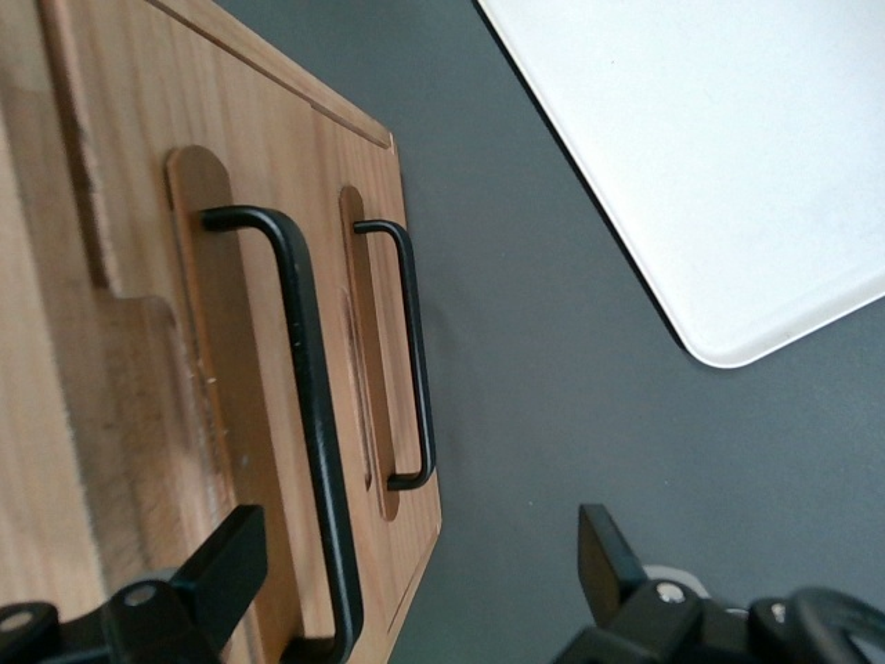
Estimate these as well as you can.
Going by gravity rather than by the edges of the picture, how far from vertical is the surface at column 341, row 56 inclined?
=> Approx. 90°.
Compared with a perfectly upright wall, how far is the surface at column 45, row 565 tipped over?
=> Approx. 84°.
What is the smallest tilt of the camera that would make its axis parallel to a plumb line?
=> Approx. 15°.
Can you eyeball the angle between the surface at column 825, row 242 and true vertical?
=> Approx. 89°.
